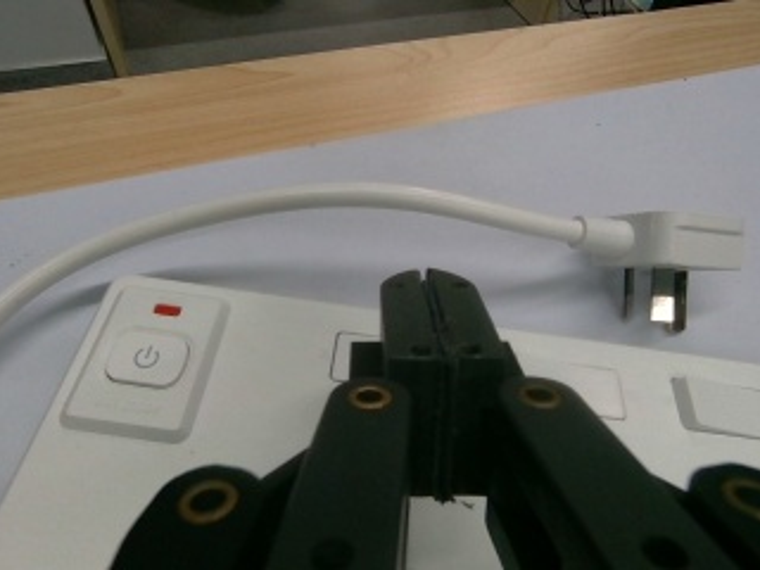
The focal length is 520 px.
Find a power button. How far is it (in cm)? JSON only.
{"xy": [148, 357], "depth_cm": 12.3}
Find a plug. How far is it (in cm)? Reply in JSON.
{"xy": [682, 243], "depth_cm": 15.2}
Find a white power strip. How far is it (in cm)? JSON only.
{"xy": [207, 369], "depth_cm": 12.5}
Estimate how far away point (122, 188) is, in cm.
19.0
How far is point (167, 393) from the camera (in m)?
0.12
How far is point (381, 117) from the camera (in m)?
0.27
